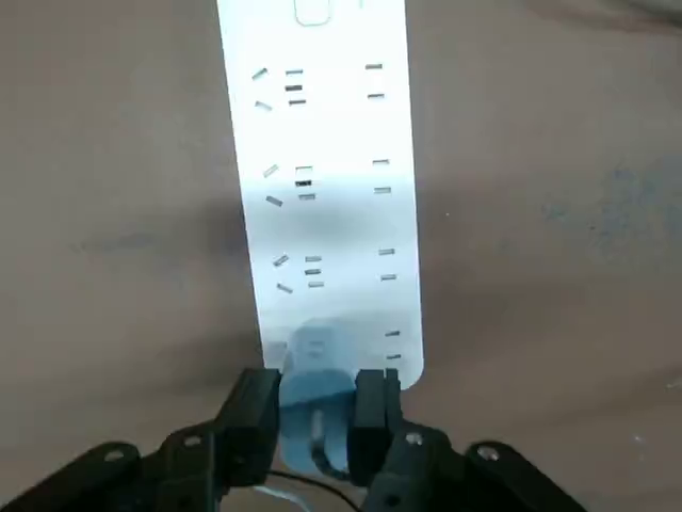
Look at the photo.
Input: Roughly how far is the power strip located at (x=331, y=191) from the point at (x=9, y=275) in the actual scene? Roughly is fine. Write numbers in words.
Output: Seven inches.
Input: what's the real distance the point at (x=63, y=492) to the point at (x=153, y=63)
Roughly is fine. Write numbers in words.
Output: Seven inches.
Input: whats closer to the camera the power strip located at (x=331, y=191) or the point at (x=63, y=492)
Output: The point at (x=63, y=492).
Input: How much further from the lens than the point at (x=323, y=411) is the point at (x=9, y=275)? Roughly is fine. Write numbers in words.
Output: Three inches.
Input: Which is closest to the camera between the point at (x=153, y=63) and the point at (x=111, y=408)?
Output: The point at (x=153, y=63).
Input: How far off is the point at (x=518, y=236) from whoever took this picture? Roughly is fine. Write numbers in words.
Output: Nine inches.
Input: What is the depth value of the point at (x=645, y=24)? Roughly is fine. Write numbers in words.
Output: Eight inches.
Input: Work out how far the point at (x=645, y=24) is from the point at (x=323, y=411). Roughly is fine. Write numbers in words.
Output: Ten inches.
